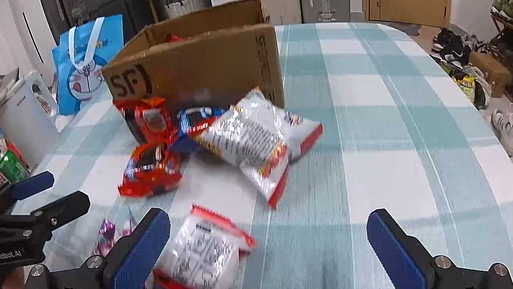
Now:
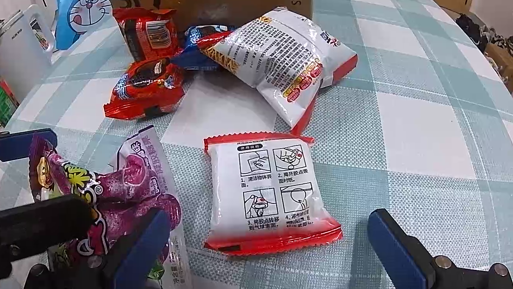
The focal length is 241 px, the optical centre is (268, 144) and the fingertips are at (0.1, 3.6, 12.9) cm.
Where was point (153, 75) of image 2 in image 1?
[155, 160]
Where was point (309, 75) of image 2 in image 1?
[276, 157]
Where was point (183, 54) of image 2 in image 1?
[177, 142]
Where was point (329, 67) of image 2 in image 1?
[294, 144]
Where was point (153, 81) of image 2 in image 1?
[156, 166]
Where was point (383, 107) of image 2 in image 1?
[349, 167]
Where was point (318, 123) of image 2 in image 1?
[291, 191]
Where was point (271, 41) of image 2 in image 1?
[244, 130]
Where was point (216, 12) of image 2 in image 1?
[201, 96]
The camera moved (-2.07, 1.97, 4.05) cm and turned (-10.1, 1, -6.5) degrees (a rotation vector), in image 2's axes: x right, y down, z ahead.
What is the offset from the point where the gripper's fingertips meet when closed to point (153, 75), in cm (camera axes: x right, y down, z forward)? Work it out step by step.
Match in image 1: (155, 160)
Lens distortion: too large to triangulate
Estimated depth ≈ 16.0 cm
Right of the camera ≈ -8.6 cm
Down from the camera ≈ -5.2 cm
From the fingertips = (right, down, depth) − fingertips = (-8.6, -5.2, 16.0) − (0.1, 3.6, 12.9) = (-8.7, -8.8, 3.1) cm
Between the fingers? no
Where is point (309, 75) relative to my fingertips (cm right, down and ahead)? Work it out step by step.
Match in image 1: (276, 157)
Lens distortion: small
Corrected for the turn = (276, 157) rotated by (10.1, -1, 6.5) degrees = (273, 115)
Shift in y = 115 − 75 = 40 px
Pixels from centre = 115 − 144 = -29 px
Depth = (focal length × move down − pixels from centre × move ahead) / shift = (241 × 1.97 − (-29) × 4.05) / 40 = (474.77 − (-117.45)) / 40 = 592.22 / 40 = 14.8 cm
Right of the camera ≈ 2.6 cm
Down from the camera ≈ -4.4 cm
From the fingertips = (right, down, depth) − fingertips = (2.6, -4.4, 14.8) − (0.1, 3.6, 12.9) = (2.5, -8.0, 1.9) cm
Between the fingers? no
